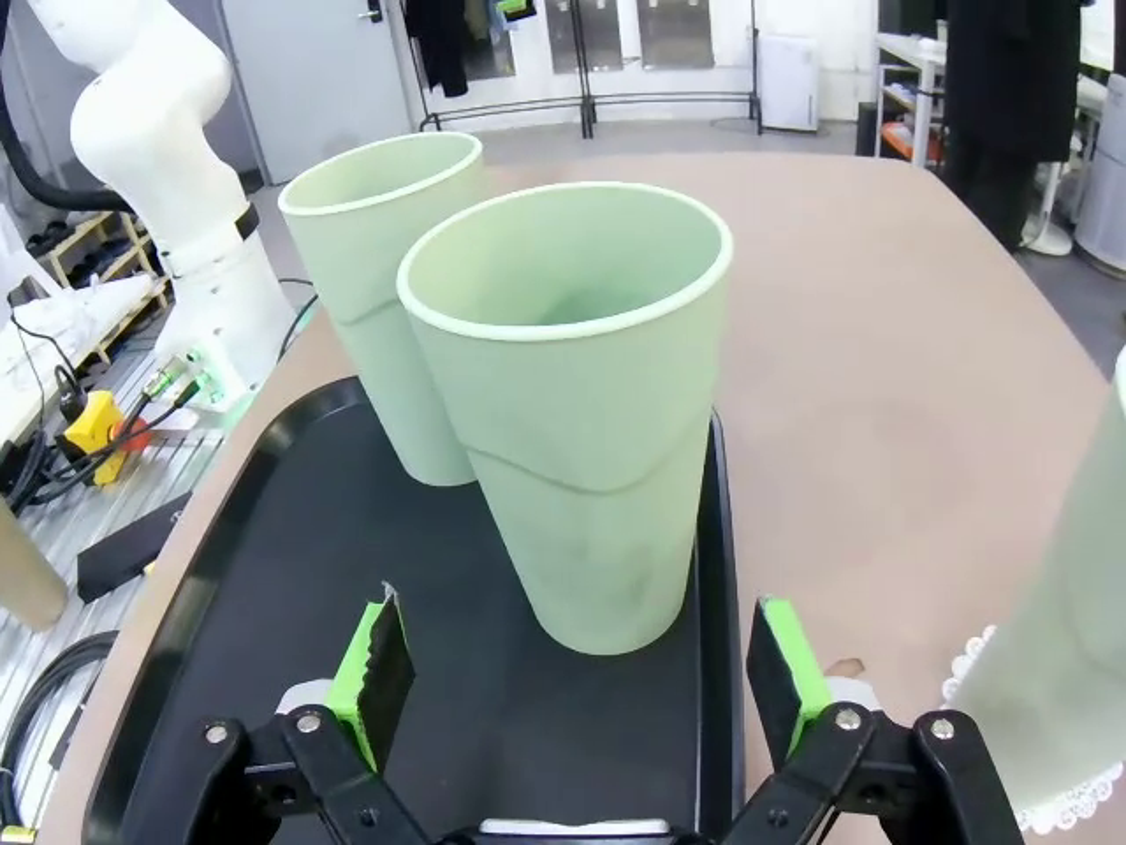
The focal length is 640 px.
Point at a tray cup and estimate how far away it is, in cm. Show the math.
Position in the image: (565, 303)
Edges: (526, 590), (574, 183)
Span in the image = √((574 - 526)² + (590 - 183)²) = 410 px
True span ≈ 14.1 cm
Distance = focal length · true span / span in the image = 640 · 14.1 / 410 = 22.0 cm
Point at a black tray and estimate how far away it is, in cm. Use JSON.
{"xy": [518, 729], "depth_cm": 22.2}
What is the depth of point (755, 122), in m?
3.41
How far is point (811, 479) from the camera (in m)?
0.30
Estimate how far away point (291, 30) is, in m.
3.01
